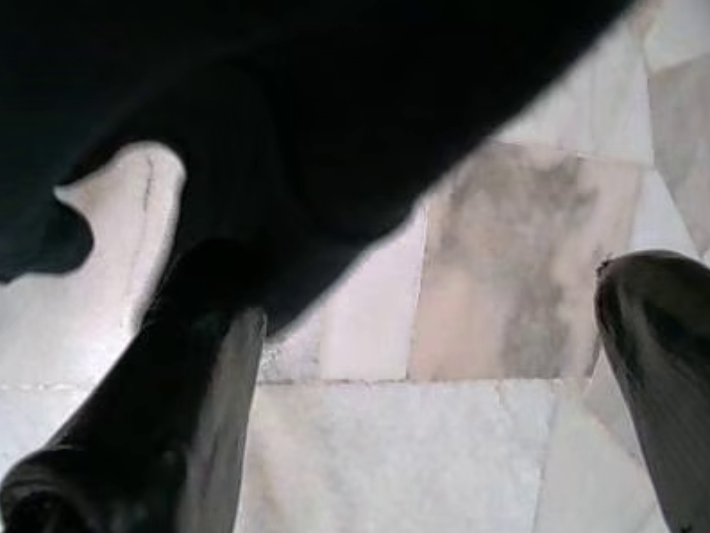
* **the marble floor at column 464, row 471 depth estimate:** 0.881 meters.
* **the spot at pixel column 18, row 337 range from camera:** 0.645 meters.
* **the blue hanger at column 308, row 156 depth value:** No blue hanger in this image.
